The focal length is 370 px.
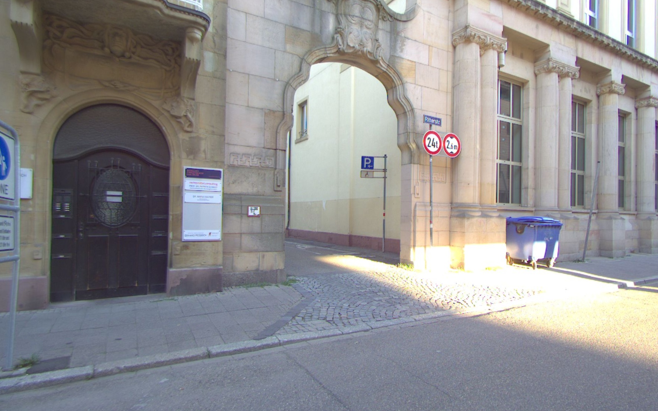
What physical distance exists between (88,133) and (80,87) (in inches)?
231

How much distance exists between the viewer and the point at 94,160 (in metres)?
5.91

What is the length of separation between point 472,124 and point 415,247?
11.1ft

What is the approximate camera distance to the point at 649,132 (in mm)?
16398

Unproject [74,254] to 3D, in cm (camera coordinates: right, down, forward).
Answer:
(-391, 73, 581)

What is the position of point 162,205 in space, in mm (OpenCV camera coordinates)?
(-2821, -2, 6342)

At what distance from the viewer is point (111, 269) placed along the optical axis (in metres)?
5.97

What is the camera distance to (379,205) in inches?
485

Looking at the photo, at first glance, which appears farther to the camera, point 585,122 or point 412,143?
point 585,122

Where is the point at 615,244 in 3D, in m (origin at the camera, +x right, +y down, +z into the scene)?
(10.21, 1.33, 12.95)

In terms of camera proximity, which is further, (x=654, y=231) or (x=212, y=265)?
(x=654, y=231)

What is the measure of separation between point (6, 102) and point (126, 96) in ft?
4.75

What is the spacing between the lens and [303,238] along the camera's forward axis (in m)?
16.5

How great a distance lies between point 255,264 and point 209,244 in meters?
1.03

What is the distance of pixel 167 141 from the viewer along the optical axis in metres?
6.15

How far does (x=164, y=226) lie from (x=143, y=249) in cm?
47

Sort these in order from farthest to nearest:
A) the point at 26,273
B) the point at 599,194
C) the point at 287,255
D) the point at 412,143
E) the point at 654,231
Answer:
the point at 654,231 > the point at 599,194 > the point at 287,255 > the point at 412,143 > the point at 26,273

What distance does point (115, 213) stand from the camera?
611cm

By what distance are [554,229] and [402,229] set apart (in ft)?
14.7

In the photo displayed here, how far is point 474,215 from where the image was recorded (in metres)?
9.38

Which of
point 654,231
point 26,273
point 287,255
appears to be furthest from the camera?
point 654,231

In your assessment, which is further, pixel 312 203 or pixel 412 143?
pixel 312 203

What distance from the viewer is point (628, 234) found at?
14386 mm
